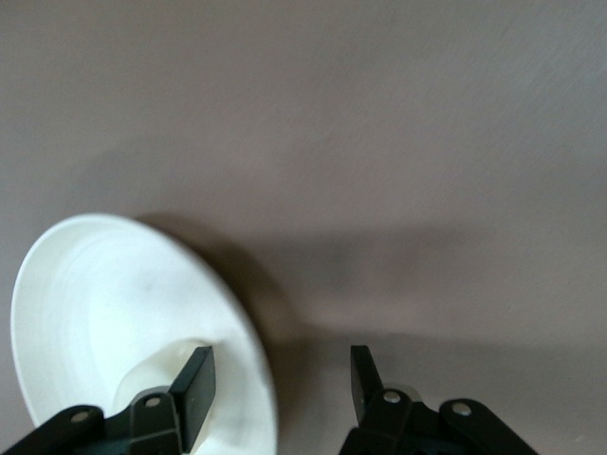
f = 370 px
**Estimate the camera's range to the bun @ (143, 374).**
0.180 meters

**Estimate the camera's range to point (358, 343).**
0.177 meters

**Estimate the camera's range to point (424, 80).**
0.148 meters

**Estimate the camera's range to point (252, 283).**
0.194 meters

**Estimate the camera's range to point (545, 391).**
0.148 meters

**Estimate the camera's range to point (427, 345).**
0.165 meters

